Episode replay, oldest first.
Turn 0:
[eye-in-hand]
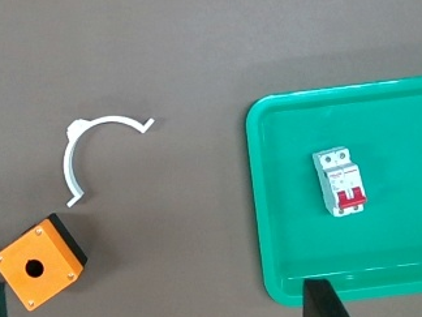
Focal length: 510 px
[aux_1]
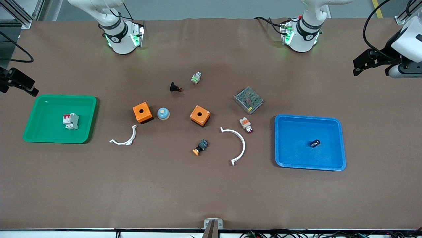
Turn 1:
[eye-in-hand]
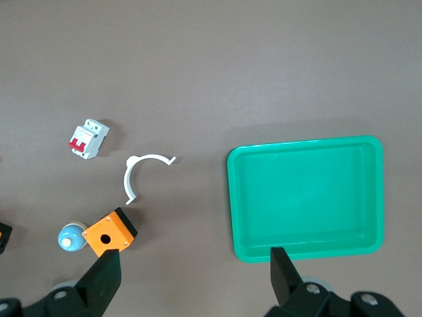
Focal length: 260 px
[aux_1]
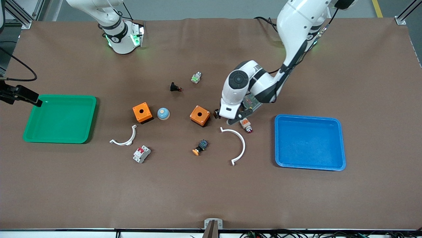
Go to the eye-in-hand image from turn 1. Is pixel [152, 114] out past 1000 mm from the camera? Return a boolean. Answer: False
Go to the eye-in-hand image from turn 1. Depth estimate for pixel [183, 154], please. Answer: 574 mm
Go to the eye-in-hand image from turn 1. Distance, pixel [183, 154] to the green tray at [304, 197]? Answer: 291 mm
